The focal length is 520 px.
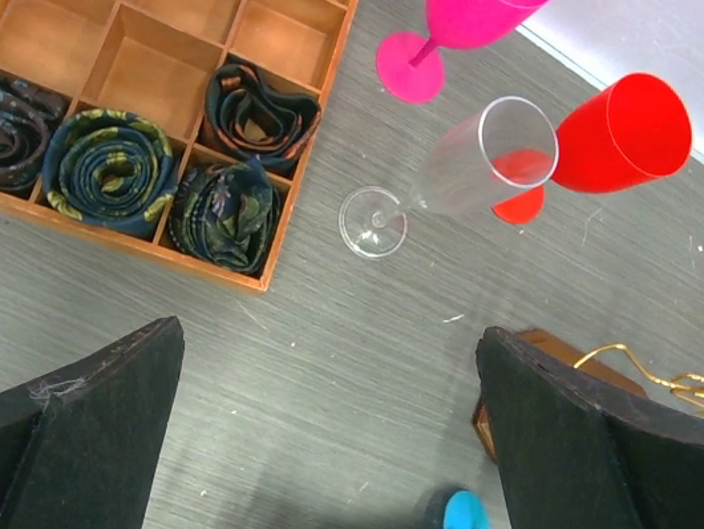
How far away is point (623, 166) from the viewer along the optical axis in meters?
0.387

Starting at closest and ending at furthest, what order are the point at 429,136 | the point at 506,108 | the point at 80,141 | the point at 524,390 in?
the point at 524,390 → the point at 506,108 → the point at 80,141 → the point at 429,136

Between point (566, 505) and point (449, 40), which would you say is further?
point (449, 40)

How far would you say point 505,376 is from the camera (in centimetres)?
12.6

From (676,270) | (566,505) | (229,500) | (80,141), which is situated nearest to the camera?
(566,505)

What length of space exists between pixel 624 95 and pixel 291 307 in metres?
0.319

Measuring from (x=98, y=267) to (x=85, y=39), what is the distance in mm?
187

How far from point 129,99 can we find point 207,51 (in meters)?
0.075

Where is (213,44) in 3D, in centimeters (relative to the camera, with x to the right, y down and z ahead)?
(-10.9, -17.3, 40.7)

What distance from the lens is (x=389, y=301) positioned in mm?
481

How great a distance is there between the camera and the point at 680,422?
0.269 feet

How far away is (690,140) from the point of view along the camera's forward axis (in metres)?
0.401

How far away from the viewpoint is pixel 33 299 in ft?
1.243

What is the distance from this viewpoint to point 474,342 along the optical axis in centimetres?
50.6

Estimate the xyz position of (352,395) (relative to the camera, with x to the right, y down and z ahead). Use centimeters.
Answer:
(0.0, 11.5, 45.5)

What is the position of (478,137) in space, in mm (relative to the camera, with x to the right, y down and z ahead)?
(68, -68, 282)

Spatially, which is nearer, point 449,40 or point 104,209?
point 104,209

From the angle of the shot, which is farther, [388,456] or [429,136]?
[429,136]

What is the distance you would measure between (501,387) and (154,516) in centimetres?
35.7

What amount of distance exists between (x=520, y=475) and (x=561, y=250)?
484 millimetres

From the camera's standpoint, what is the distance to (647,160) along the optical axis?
0.425 m

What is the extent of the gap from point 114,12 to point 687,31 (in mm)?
542

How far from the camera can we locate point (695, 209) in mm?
641
